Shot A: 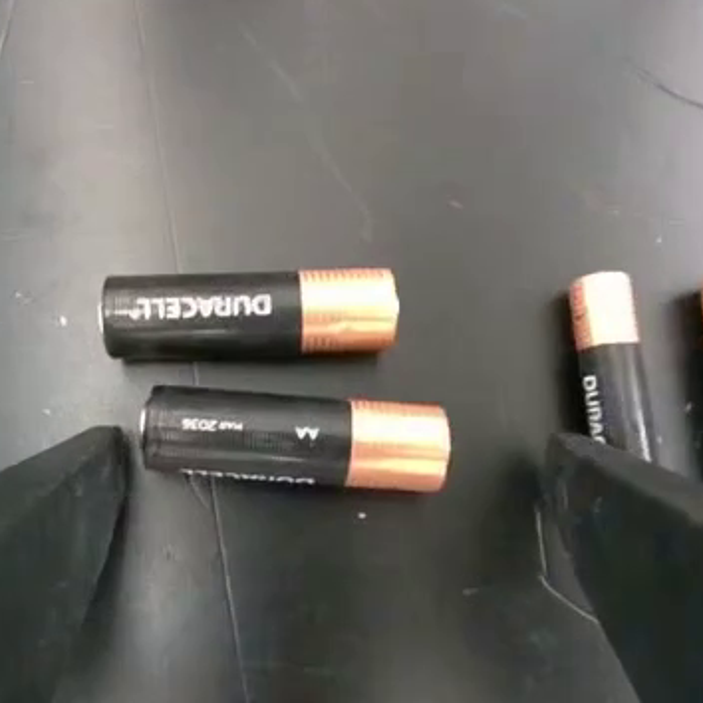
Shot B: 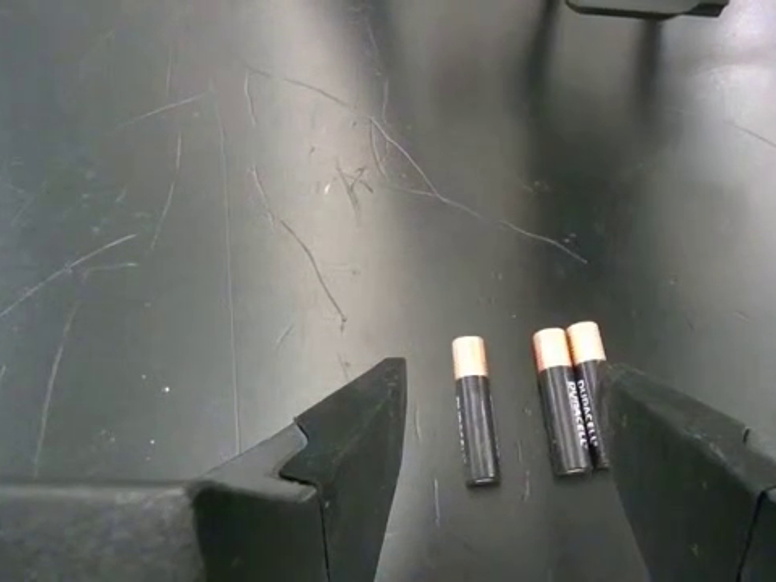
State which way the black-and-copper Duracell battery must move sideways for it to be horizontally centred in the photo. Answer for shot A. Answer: Right
